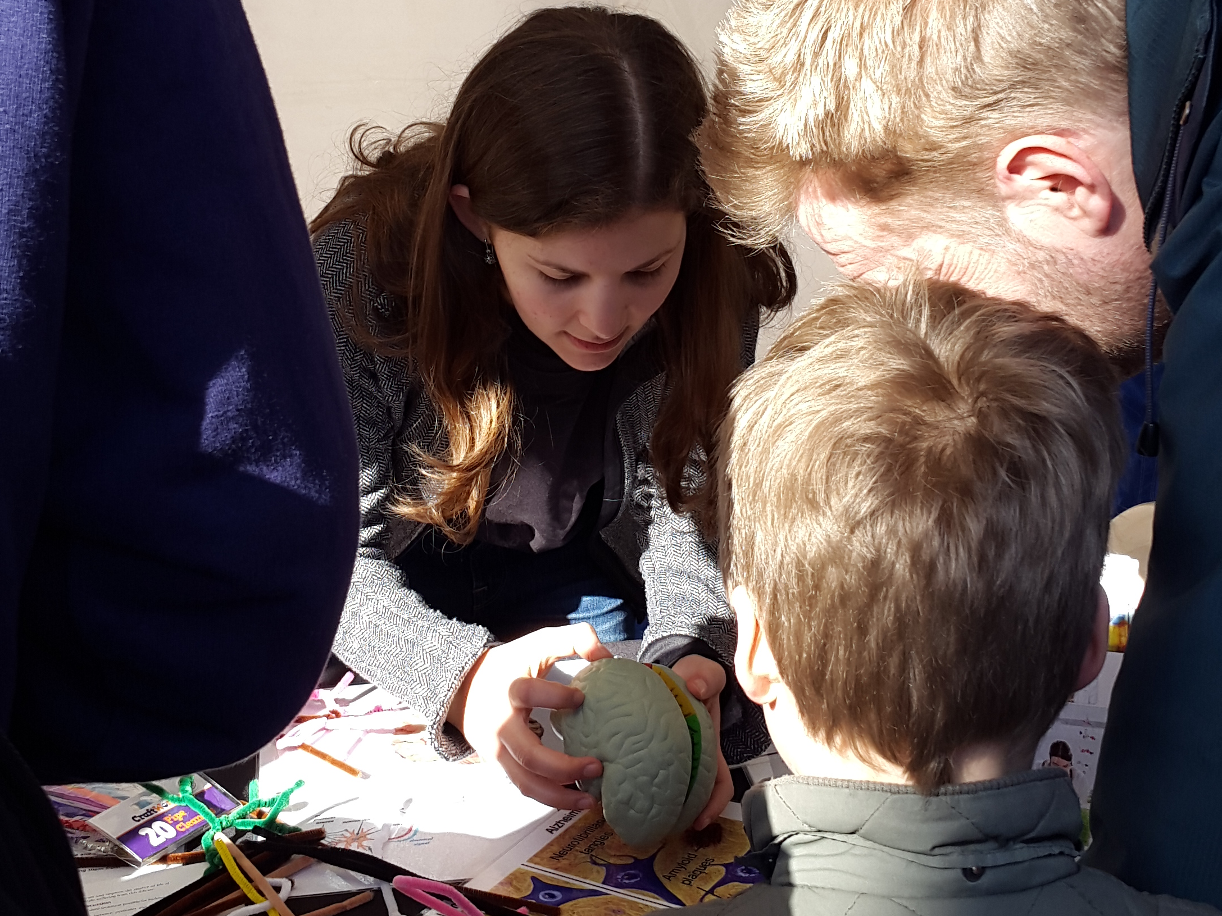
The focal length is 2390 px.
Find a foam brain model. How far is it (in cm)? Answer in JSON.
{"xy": [642, 748], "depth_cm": 153.1}
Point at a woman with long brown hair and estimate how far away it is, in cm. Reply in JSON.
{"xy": [541, 388], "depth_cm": 196.0}
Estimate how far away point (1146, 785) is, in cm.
119.4
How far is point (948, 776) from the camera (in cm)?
116.9
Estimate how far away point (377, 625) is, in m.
1.817
